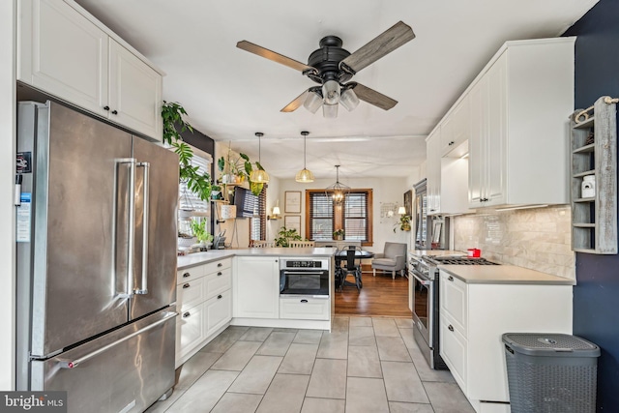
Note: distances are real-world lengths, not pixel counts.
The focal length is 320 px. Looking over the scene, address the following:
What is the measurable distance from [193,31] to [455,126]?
94.7 inches

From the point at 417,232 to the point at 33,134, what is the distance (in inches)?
232

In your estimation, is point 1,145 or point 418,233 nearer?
point 1,145

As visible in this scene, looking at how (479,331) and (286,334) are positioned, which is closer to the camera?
(479,331)

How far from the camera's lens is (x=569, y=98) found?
78.6 inches

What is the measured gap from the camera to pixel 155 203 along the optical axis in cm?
209

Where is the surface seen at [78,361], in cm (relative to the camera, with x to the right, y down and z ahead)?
(-109, 73, 152)

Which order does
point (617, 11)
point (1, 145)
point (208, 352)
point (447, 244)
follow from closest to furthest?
point (1, 145), point (617, 11), point (208, 352), point (447, 244)

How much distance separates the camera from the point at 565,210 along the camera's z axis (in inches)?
81.7

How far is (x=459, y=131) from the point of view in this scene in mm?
2951

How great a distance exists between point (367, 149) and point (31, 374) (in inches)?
190

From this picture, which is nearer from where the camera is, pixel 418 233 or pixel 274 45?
pixel 274 45

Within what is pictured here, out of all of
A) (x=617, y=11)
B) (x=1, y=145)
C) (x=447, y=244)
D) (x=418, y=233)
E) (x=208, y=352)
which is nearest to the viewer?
(x=1, y=145)

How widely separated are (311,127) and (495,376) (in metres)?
3.18

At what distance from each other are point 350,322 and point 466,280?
2.23m

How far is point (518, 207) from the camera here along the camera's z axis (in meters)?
2.47

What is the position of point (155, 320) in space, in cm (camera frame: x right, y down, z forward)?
(-101, 74, 209)

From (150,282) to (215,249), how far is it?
2.35m

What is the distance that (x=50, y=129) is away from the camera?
1424 millimetres

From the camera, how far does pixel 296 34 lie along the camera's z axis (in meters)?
2.08

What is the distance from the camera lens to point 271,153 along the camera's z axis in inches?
226

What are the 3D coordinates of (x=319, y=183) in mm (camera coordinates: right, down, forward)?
(280, -641, 8859)

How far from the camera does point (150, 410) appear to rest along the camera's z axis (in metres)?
2.15
